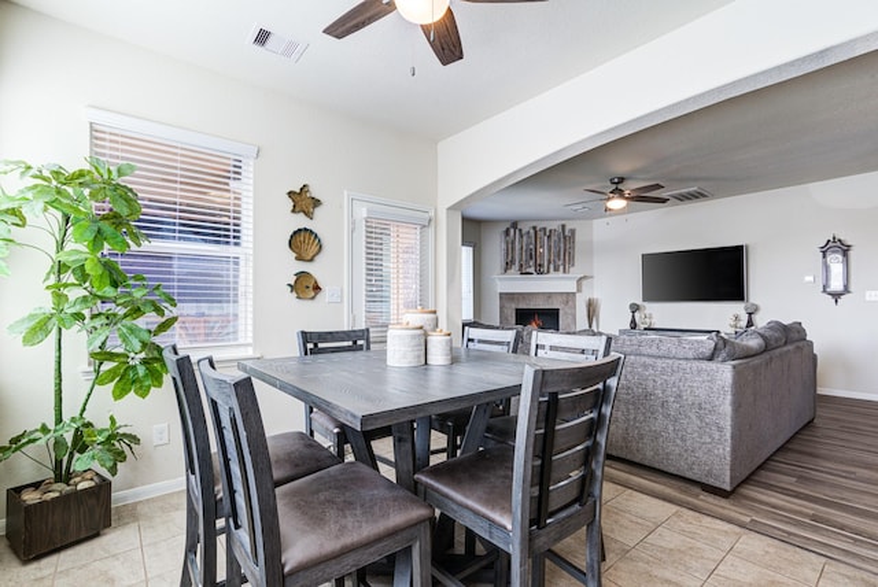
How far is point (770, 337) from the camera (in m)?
3.301
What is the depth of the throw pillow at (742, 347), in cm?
262.1
